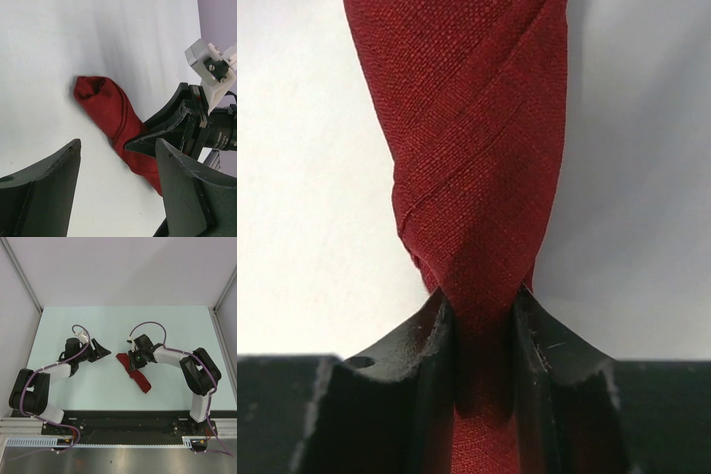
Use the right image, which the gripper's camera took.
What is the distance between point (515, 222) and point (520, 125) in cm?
2.7

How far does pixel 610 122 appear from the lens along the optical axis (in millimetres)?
127

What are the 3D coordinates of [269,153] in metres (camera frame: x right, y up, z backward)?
(-0.094, 0.038, -0.189)

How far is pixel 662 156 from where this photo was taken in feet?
0.41

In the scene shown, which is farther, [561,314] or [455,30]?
[561,314]

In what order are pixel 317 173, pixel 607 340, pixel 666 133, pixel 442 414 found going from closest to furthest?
1. pixel 442 414
2. pixel 666 133
3. pixel 607 340
4. pixel 317 173

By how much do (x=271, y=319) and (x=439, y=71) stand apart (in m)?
0.18

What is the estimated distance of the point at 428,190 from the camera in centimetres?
11.4

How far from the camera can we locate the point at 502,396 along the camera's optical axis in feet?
0.41

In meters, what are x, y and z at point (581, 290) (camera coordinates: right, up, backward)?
(0.041, -0.020, -0.152)

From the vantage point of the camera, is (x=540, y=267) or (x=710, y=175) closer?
(x=710, y=175)

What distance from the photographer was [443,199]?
0.11 meters

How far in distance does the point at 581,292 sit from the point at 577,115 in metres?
0.07

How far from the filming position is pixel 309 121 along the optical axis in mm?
173

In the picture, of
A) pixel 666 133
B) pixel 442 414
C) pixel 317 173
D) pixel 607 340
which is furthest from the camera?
pixel 317 173

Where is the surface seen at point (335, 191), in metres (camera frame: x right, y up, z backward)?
(-0.061, 0.020, -0.182)

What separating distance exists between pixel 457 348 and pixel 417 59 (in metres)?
0.08

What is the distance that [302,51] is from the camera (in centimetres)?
16.3

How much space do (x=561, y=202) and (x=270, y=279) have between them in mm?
163

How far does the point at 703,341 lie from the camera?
0.14m

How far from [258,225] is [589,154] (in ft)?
0.55

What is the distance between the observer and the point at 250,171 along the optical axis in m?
0.20

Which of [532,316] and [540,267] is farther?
[540,267]
